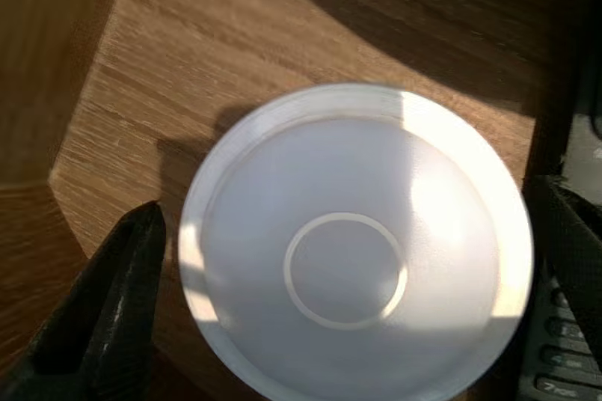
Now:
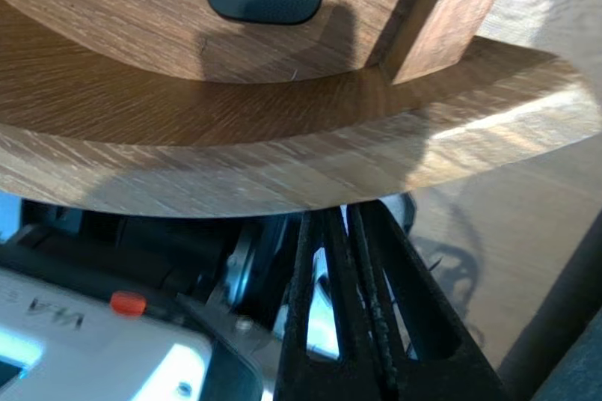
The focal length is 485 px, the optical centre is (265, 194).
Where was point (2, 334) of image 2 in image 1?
out of view
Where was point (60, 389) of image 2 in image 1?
out of view
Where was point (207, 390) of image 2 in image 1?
out of view
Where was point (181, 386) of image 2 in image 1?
out of view
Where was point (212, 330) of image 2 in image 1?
out of view
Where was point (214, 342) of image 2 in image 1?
out of view
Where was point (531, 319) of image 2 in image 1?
out of view
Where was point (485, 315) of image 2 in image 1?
out of view
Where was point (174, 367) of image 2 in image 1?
out of view
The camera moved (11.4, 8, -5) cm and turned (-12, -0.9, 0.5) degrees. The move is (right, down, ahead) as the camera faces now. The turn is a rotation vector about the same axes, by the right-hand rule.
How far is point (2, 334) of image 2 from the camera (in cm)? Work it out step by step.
Same point in image 1: out of view, so can't triangulate
Depth ≈ 22.9 cm
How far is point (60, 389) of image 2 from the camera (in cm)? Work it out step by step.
Same point in image 1: out of view, so can't triangulate
Depth ≈ 19.8 cm
